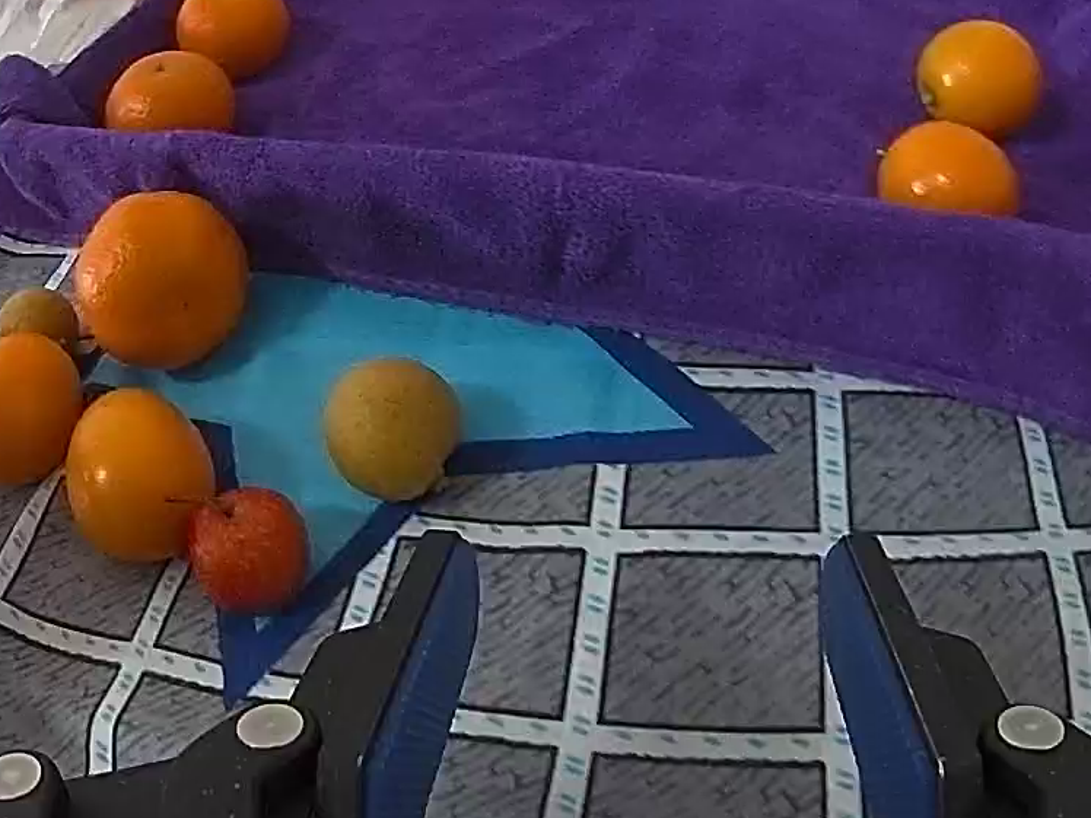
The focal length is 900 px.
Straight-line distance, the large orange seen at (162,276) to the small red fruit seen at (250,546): 7.1 centimeters.
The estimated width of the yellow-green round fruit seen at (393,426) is 2.6 centimeters.
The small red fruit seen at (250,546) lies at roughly 14.3 centimeters from the camera.
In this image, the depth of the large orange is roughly 17.8 centimeters.
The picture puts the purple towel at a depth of 26.4 centimeters.
